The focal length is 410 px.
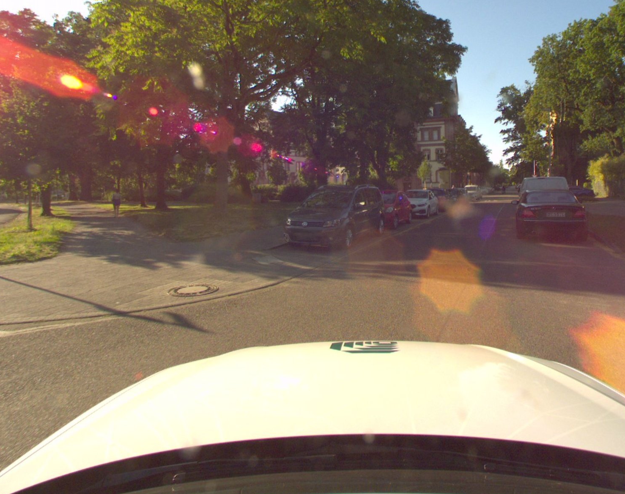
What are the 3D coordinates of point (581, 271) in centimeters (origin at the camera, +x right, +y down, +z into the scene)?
(478, 43, 691)

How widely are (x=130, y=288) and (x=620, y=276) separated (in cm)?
825

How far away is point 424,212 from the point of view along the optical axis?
784 inches

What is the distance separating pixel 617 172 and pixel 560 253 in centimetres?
3375

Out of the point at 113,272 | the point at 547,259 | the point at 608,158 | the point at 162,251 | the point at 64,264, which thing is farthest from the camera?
the point at 608,158

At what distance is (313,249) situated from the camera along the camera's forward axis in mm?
10889

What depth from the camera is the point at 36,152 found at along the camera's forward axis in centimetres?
1724

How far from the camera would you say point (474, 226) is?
15609 millimetres

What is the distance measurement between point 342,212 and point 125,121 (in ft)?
30.5

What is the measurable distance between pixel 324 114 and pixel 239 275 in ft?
87.7

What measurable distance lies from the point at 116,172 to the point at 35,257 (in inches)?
1608

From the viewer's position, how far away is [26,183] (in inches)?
756

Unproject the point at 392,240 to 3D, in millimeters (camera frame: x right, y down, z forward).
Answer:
(2420, -210, 12053)

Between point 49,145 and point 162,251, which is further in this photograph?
point 49,145

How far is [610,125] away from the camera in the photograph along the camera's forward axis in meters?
42.8

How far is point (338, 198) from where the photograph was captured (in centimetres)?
1334

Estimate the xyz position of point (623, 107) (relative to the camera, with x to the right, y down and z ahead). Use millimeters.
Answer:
(37200, -16202, 43217)

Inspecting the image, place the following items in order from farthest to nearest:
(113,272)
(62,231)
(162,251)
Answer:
1. (62,231)
2. (162,251)
3. (113,272)

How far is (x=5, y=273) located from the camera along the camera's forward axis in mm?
9513

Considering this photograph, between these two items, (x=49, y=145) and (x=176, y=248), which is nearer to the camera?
(x=176, y=248)

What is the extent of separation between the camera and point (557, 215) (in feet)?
32.5

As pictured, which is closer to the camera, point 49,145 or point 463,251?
point 463,251

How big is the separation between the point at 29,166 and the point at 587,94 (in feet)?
185
